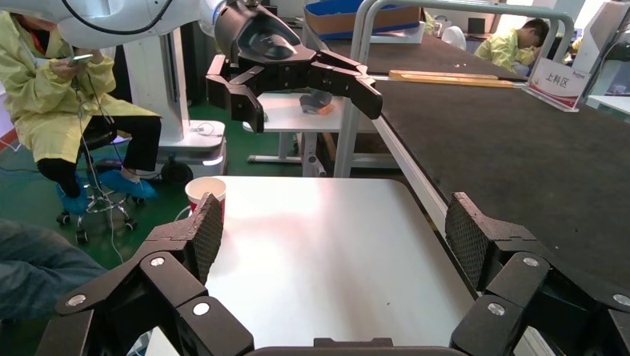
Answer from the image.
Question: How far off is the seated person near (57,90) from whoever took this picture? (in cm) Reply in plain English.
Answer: From the lens, the seated person near (57,90) is about 141.8 centimetres away.

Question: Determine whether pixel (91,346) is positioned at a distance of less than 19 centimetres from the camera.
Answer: yes

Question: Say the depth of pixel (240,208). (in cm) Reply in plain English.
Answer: The range from the camera to pixel (240,208) is 79.5 centimetres.

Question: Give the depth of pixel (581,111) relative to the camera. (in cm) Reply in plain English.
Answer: Pixel (581,111) is at a depth of 85.9 centimetres.

